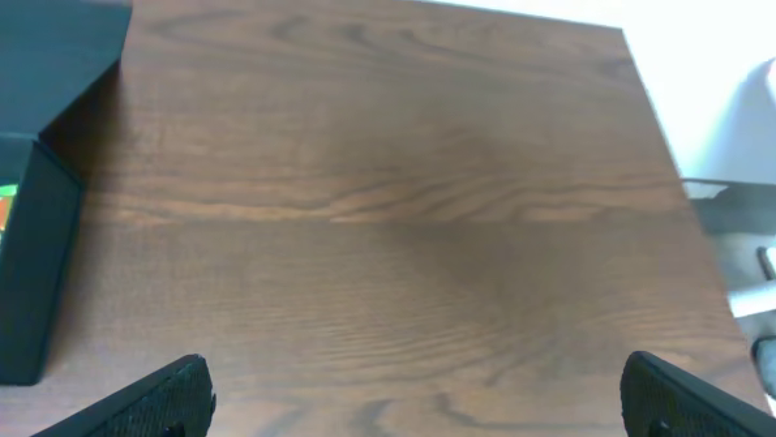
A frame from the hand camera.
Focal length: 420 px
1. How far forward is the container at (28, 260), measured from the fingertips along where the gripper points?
That'd be 207 mm.
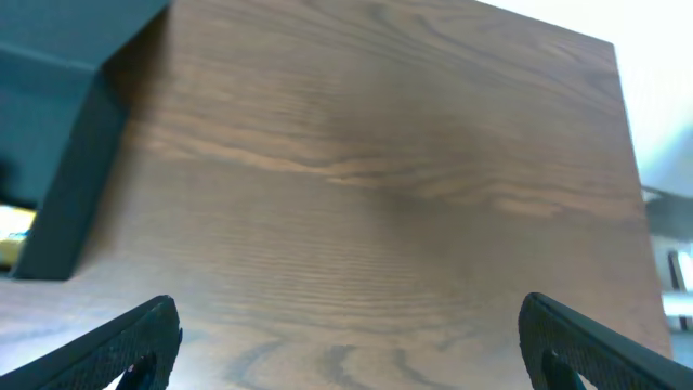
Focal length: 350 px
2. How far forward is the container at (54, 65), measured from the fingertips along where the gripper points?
That'd be 250 mm.
